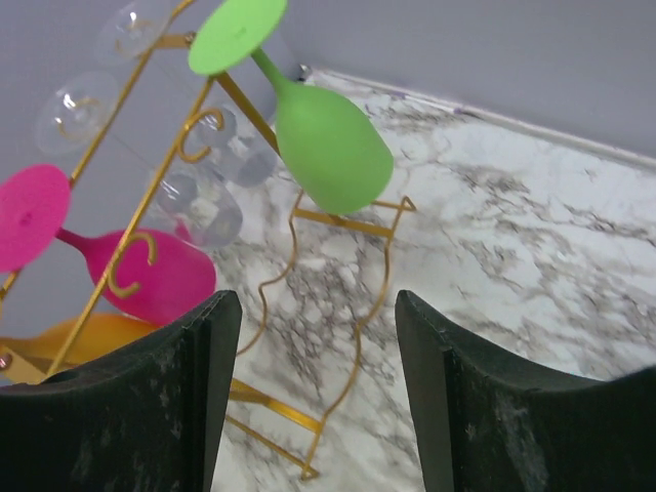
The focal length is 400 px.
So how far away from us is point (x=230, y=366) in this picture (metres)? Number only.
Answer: 0.133
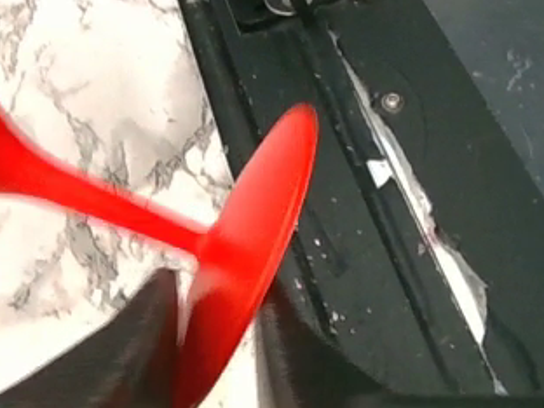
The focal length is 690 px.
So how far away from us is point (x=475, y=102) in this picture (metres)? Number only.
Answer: 0.378
